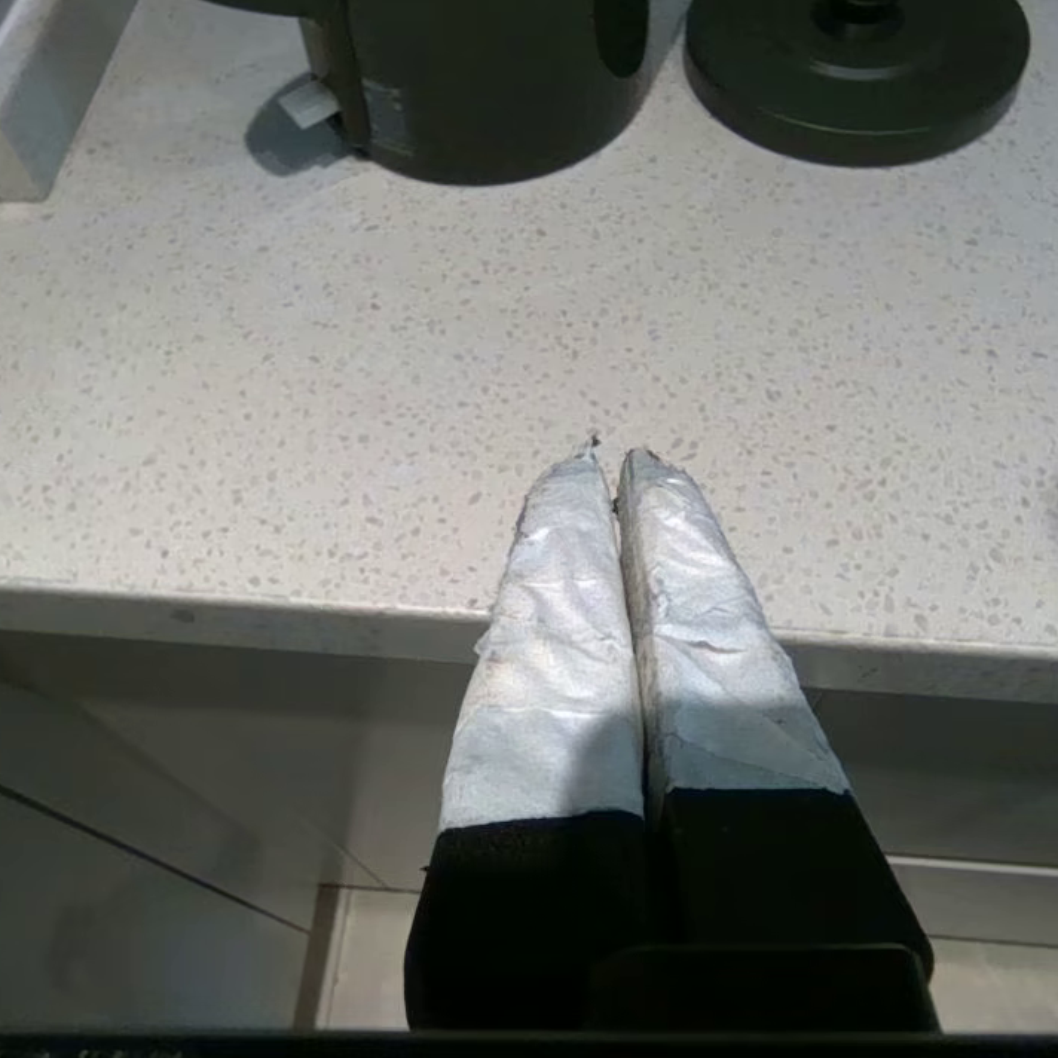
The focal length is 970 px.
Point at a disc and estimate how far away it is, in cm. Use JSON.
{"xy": [858, 63], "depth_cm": 38.4}
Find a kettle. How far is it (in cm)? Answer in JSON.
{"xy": [480, 78], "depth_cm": 34.2}
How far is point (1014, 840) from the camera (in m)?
0.567
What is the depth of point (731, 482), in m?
0.318
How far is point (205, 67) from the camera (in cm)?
46.3
